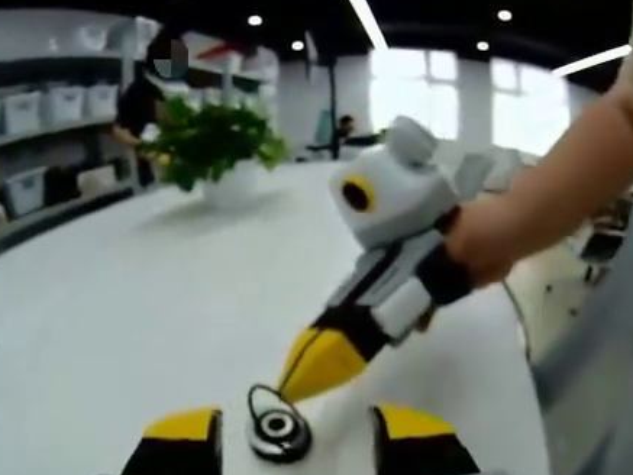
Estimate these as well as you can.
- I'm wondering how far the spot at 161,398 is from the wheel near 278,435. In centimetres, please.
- 11.2 centimetres
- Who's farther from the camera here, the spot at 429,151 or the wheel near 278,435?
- the spot at 429,151
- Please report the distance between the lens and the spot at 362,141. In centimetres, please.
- 346.7 centimetres
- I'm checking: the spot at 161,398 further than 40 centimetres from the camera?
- no
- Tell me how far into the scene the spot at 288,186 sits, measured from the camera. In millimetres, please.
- 1049 millimetres
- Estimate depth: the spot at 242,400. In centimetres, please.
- 20.9 centimetres
